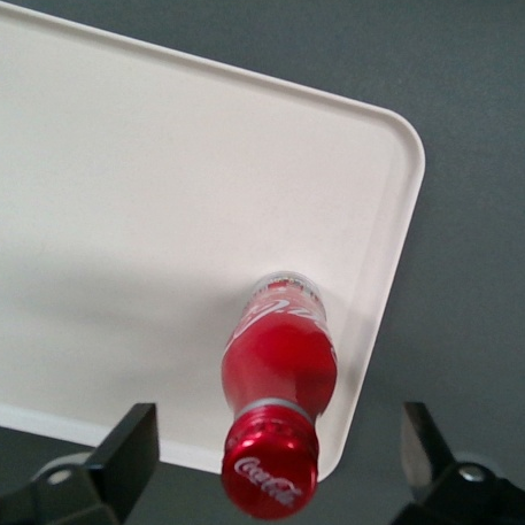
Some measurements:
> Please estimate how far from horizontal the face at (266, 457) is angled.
Around 3°.
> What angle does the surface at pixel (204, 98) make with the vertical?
Around 90°.
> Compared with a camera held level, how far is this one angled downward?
Around 81°.
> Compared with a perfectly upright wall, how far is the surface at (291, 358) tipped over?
Around 39°.
